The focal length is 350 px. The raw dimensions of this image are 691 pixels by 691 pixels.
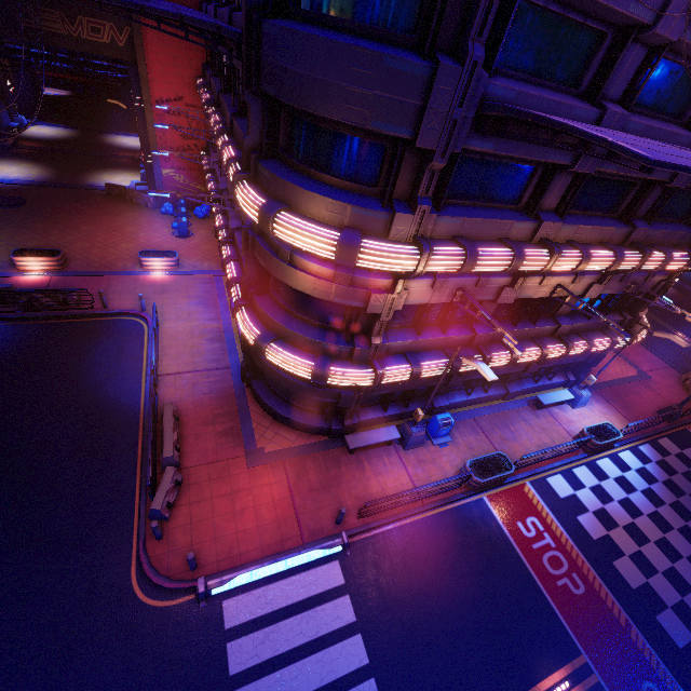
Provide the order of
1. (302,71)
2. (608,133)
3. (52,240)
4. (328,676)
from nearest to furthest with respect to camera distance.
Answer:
1. (608,133)
2. (302,71)
3. (328,676)
4. (52,240)

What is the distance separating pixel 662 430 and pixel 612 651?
45.9ft

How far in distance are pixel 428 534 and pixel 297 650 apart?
5787 millimetres

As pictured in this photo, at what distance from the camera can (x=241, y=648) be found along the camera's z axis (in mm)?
9797

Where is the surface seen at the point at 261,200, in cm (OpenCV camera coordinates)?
(-230, -399, 948)

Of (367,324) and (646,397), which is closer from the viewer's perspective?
(367,324)

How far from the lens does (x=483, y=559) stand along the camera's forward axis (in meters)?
12.9

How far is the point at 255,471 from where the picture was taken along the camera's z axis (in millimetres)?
13516

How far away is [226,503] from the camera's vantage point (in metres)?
12.4

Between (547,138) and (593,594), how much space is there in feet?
51.2

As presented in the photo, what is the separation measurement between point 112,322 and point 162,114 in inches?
646

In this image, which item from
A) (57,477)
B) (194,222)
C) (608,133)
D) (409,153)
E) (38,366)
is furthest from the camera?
(194,222)

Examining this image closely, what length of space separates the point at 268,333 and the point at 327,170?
5811mm

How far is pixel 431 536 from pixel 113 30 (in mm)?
34318

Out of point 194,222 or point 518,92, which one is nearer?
point 518,92

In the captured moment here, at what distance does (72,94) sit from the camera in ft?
161

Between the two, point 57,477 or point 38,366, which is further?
point 38,366

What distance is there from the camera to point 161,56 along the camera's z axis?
2250 cm

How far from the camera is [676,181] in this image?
1181cm

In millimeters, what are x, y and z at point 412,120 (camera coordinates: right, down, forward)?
(1475, -4920, 7551)

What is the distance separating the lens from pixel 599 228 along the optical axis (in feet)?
40.3

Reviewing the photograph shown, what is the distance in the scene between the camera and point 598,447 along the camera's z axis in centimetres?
1755

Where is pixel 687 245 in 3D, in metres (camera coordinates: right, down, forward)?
(15.00, -4.38, 15.16)
